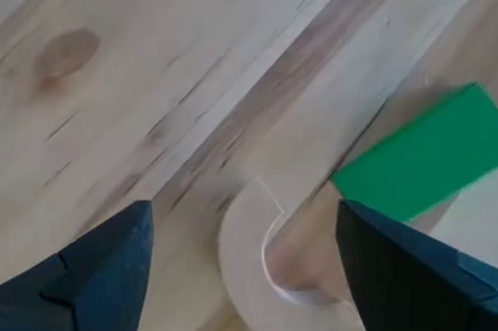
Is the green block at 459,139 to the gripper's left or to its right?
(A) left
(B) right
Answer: B
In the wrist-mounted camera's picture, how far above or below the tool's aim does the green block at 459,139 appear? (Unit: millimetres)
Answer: up by 4 mm
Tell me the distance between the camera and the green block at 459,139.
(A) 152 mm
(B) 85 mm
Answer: A
